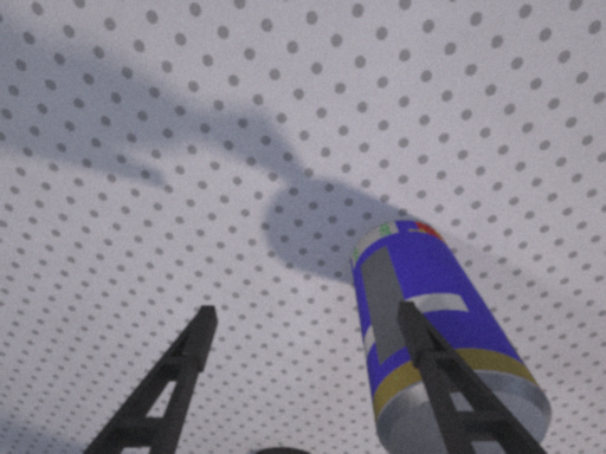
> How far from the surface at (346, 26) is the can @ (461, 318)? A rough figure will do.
0.15 meters
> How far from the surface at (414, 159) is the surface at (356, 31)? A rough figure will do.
0.08 meters
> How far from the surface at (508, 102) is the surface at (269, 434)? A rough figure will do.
0.36 meters
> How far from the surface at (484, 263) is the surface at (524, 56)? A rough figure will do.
0.13 meters
